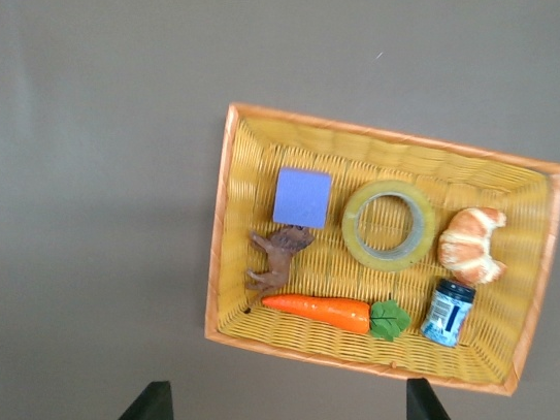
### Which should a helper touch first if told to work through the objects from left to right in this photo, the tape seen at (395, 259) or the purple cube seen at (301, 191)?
the purple cube

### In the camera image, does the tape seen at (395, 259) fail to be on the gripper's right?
no

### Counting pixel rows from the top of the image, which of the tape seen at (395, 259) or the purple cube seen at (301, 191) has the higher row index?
the tape

